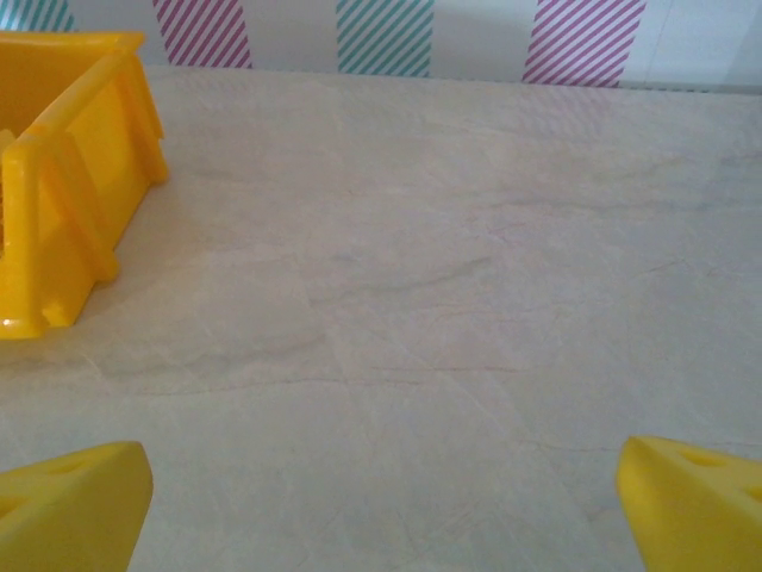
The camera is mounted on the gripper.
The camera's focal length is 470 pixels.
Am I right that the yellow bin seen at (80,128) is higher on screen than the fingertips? yes
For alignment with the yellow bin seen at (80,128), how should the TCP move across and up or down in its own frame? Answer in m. left by 0.137 metres, then up by 0.044 metres
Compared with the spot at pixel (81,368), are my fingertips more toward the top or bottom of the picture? bottom
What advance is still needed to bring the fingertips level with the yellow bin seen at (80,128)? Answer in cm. approx. 15.3 centimetres
